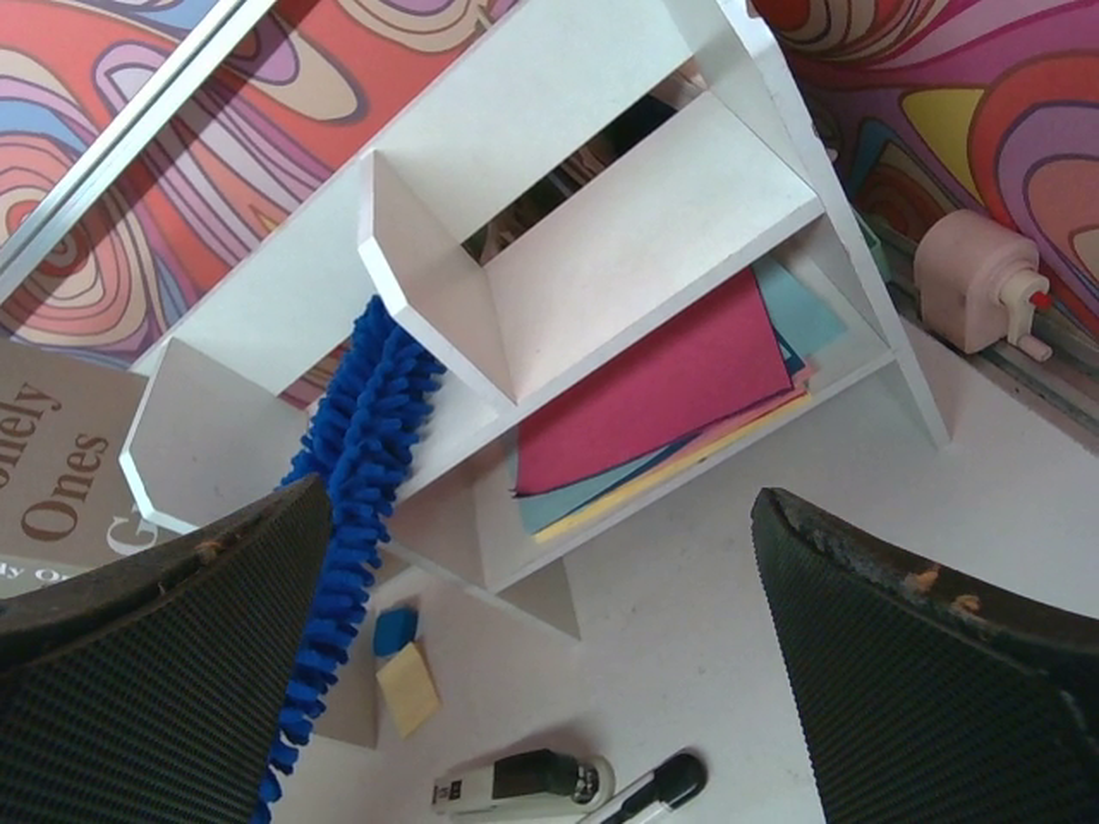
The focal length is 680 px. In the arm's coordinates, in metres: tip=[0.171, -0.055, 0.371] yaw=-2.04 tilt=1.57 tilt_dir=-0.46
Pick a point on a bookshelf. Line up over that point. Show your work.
Bookshelf: pixel (730, 184)
Going straight down, the gripper lands at: (938, 788)
Error right in the picture ~ 0.035 m (as if seen from straight overhead; perspective puts the point's pixel left of the landing spot)
Error up in the picture ~ 0.243 m
Picture right, in the arm's axes = (cos(yaw), sin(yaw)) = (cos(-2.04), sin(-2.04)) = (-0.452, -0.892)
Picture up, in the arm's axes = (-sin(yaw), cos(yaw)) = (0.892, -0.452)
Move = error right * picture right + error up * picture up = 0.035 * (-0.452, -0.892) + 0.243 * (0.892, -0.452) = (0.201, -0.141) m
Target = tip + move = (0.171, -0.055) + (0.201, -0.141) = (0.372, -0.196) m
Length of the move = sqrt(0.201**2 + (-0.141)**2) = 0.246 m
Lined up before moving (within 0.02 m)? 0.246 >= 0.02, so no
